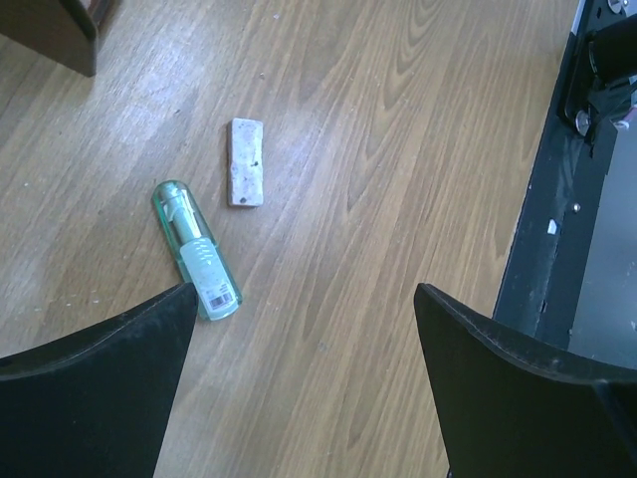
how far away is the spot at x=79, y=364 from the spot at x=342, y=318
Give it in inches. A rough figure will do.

Just about 9 inches.

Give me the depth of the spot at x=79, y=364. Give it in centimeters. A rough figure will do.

The spot at x=79, y=364 sits about 8 centimeters away.

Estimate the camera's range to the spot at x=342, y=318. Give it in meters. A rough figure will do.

Around 0.29 meters.

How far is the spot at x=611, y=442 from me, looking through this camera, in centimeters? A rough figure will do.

Its depth is about 5 centimeters.

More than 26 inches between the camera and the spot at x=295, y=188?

Nope.

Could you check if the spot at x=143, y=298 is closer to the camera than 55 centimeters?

Yep.

